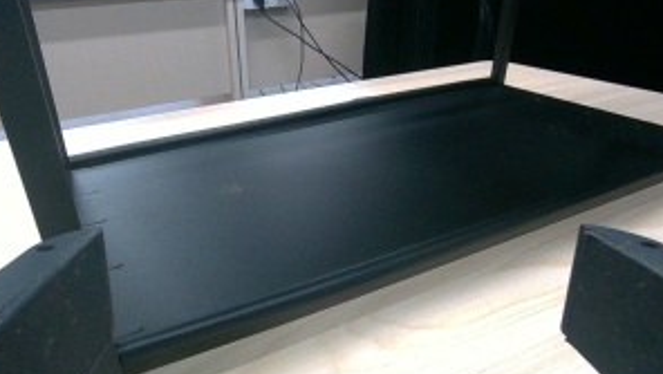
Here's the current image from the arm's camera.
<question>So how much further back is the surface at (88, 86) than the surface at (229, 330), then, in mm?</question>
<answer>1184</answer>
<question>Give the 3D distance separating the surface at (88, 86) and the surface at (487, 245). (Unit: mm)</question>
<answer>1388</answer>
<question>Check which of the surface at (487, 245) and the surface at (283, 276) is farther from the camera.</question>
<answer>surface at (487, 245)</answer>
<question>The surface at (601, 189) — depth, in mm?</question>
<answer>242</answer>
<question>How far from the camera would you say the surface at (7, 7) is, in mm?</question>
<answer>89</answer>
<question>Find the real distance, not the image one, between the surface at (7, 7) and the surface at (601, 189). (Unit: mm)</question>
<answer>247</answer>
